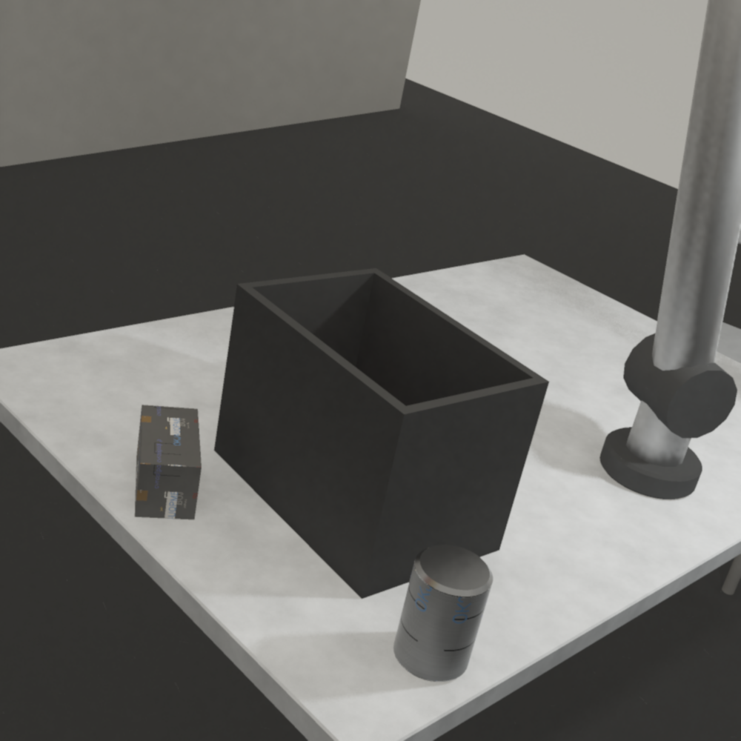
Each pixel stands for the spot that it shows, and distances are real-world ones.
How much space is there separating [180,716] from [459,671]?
3.176ft

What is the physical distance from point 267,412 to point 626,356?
2.661 feet

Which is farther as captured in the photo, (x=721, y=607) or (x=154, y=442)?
(x=721, y=607)

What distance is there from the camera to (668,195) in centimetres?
557.7

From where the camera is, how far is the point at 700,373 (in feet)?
4.27

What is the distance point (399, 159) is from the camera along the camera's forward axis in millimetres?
5220

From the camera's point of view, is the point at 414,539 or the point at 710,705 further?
the point at 710,705

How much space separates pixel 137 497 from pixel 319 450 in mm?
201

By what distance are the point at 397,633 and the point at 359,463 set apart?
0.553 ft

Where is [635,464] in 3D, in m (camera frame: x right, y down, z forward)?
(0.342, 0.121, 1.377)

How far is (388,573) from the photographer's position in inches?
43.19

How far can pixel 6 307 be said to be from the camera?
10.000 ft

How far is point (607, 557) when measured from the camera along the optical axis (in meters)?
1.24

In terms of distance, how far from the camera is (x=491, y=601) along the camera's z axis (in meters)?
1.12

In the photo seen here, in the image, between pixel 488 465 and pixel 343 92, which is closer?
pixel 488 465

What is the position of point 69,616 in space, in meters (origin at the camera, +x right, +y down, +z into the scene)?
(-0.562, 0.460, 1.986)

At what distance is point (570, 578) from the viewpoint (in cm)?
118.8

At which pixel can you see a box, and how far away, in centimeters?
[167, 463], 111.7 centimeters
